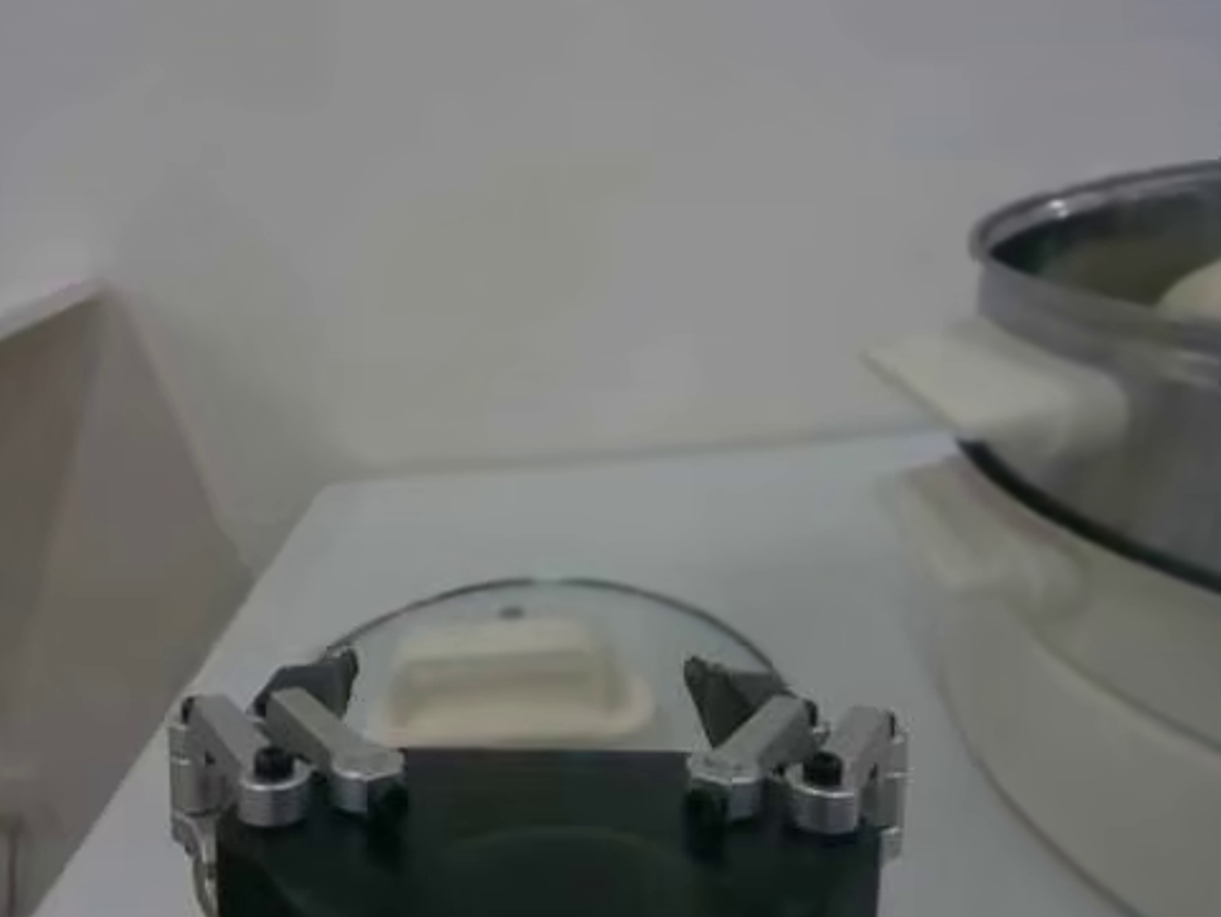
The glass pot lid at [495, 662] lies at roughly 0.37 meters from the camera.
